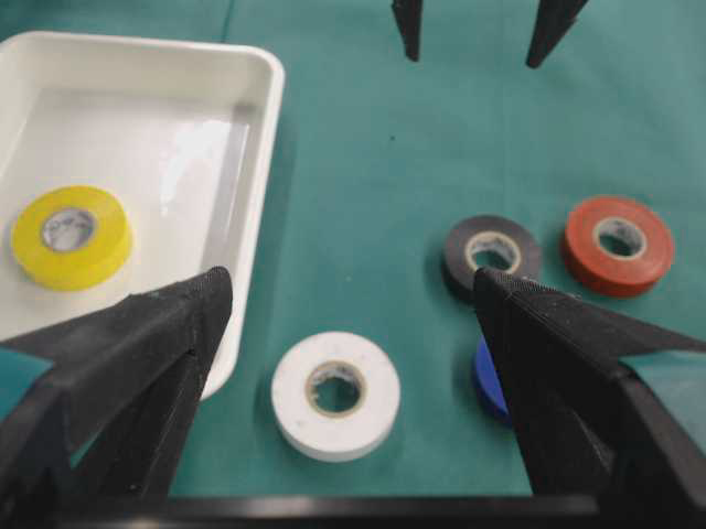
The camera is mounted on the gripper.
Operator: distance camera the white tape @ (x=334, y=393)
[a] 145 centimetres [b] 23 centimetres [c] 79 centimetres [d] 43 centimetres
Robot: d
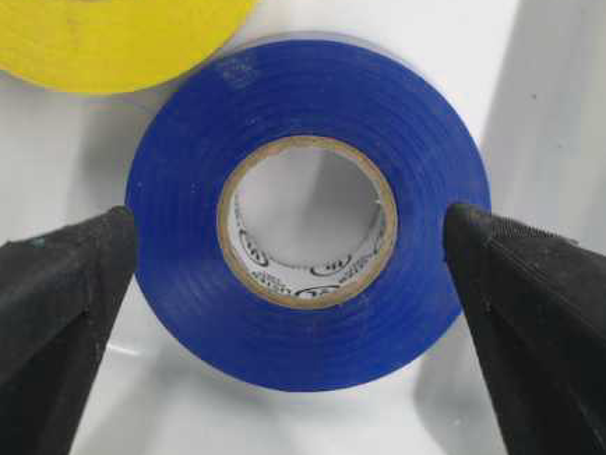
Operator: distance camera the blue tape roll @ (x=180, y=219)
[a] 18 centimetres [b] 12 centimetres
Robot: a
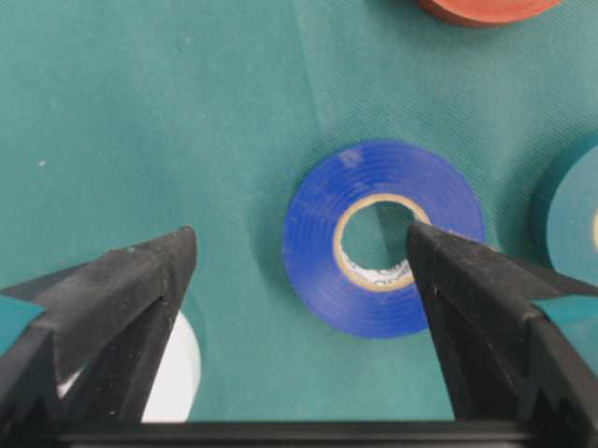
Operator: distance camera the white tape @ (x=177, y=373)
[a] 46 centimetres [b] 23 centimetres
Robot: b
